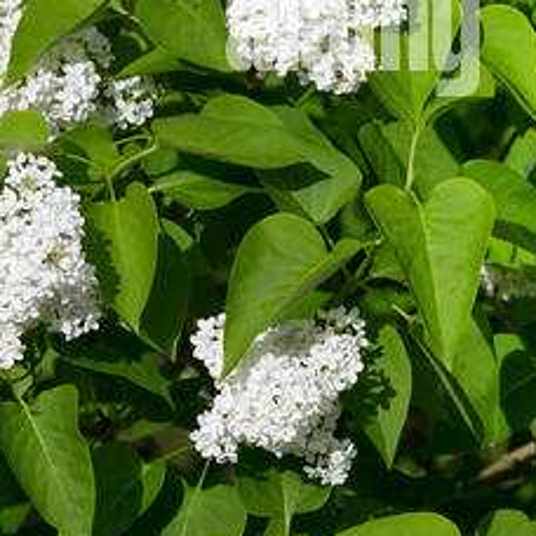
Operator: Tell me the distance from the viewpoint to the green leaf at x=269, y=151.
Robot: 95.3 centimeters
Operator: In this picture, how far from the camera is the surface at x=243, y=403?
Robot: 98.0 centimeters
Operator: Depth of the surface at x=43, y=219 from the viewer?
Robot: 95.3 centimeters
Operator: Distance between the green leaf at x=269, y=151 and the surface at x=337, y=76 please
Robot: 6.2 centimeters
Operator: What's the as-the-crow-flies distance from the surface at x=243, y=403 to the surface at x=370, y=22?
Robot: 18.2 centimeters
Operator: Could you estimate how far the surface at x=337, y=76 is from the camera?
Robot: 99.6 centimeters
